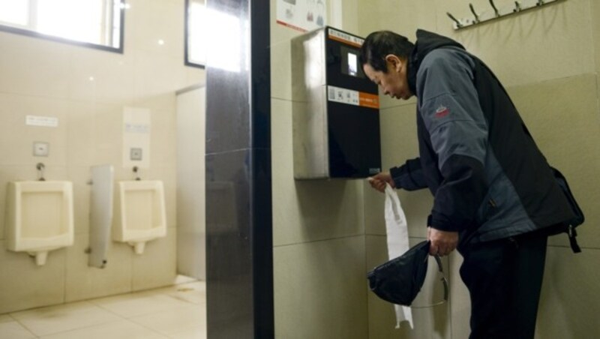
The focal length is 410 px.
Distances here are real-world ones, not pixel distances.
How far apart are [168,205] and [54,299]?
121cm

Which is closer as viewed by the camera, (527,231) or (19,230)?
(527,231)

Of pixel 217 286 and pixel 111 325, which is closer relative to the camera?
pixel 217 286

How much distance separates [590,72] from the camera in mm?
1398

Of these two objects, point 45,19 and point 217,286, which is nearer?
point 217,286

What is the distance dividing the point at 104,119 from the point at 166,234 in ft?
3.85

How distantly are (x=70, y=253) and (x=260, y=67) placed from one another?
8.86 ft

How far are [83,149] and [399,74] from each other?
298 centimetres

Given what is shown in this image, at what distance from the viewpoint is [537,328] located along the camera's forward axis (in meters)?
1.49

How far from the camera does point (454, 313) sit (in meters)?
1.69

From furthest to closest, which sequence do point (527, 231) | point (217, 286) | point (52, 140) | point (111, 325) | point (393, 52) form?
point (52, 140), point (111, 325), point (217, 286), point (393, 52), point (527, 231)

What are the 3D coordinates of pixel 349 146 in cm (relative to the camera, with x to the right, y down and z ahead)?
(20, -9, 168)

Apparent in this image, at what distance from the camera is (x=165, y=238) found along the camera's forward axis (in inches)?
154

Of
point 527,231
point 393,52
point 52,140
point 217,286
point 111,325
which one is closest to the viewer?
point 527,231

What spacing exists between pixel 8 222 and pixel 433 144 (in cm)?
318

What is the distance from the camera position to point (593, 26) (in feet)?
4.58

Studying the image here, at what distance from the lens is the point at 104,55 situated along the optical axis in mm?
3602

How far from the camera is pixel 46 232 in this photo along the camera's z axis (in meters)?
3.16

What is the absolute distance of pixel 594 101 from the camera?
54.8 inches

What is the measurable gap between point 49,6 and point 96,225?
1.87m

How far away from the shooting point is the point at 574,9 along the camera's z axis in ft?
4.71

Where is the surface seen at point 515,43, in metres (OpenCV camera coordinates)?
(0.83, -0.48, 1.56)

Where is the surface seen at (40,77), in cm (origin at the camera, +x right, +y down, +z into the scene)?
(-207, -73, 326)
